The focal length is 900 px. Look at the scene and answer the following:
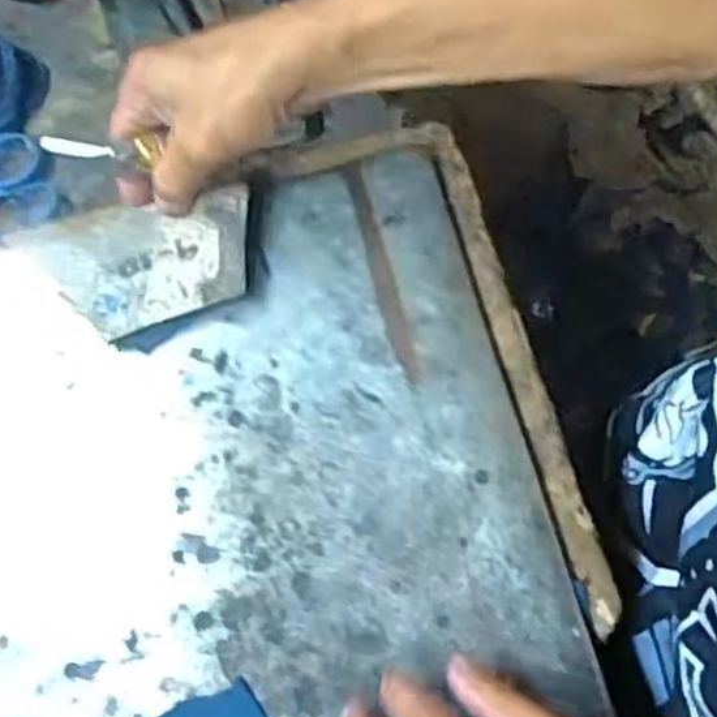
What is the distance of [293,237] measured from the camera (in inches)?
21.07

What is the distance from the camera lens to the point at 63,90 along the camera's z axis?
634mm

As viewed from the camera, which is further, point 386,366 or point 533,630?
point 386,366

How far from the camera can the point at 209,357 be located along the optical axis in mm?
519

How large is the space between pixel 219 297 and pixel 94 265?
0.220 feet

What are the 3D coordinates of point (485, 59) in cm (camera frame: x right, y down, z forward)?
(6.0, -13.6, 41.3)

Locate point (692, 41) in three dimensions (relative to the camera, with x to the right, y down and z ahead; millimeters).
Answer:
(144, -136, 375)

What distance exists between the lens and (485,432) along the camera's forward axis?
19.06 inches

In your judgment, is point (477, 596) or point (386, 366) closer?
point (477, 596)

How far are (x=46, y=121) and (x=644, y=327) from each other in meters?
1.16

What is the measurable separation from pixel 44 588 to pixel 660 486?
1.105ft

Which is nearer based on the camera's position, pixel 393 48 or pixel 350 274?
pixel 393 48

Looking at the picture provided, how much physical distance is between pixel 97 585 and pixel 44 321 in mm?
154

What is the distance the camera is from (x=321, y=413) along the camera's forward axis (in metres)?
0.50

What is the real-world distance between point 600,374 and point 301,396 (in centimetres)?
105.0

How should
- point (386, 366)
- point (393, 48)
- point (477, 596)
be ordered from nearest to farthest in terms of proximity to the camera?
point (393, 48) < point (477, 596) < point (386, 366)

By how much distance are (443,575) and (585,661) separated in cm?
8.4

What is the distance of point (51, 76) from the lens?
63.9 cm

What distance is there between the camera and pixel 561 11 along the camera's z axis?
38.8cm

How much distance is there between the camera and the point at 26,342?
1.755 feet

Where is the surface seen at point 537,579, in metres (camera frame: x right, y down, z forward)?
(0.094, 0.115, 0.456)

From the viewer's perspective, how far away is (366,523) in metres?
0.48

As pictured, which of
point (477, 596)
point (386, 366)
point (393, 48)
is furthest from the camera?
point (386, 366)
